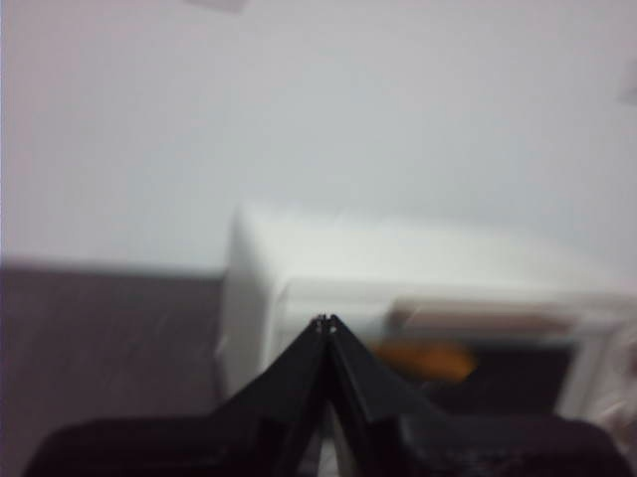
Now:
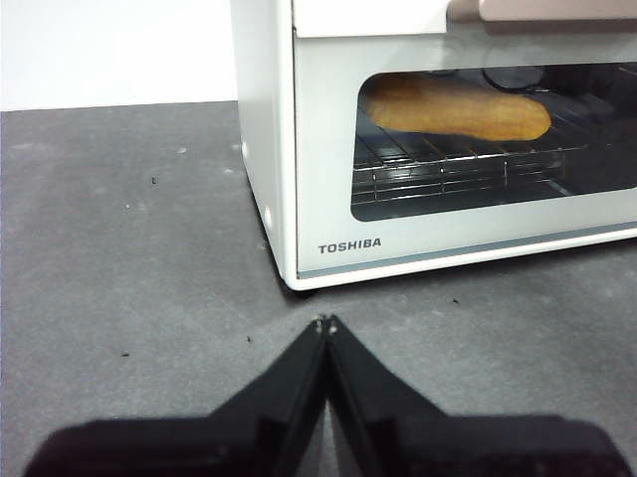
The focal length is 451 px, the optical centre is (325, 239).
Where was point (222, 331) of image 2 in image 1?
out of view
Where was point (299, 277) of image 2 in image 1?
out of view
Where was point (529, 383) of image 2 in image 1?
out of view
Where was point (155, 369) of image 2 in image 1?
out of view
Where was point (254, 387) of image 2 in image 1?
on the gripper
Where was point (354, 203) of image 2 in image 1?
hidden
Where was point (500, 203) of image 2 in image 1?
hidden
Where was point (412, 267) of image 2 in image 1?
out of view
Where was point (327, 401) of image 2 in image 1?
on the gripper
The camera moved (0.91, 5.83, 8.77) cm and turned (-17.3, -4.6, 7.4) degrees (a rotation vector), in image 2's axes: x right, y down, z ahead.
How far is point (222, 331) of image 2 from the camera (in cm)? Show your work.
In image 1: out of view, so can't triangulate
Estimated depth: about 29.0 cm
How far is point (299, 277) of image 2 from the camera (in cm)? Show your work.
In image 1: out of view, so can't triangulate
Estimated depth: about 28.2 cm
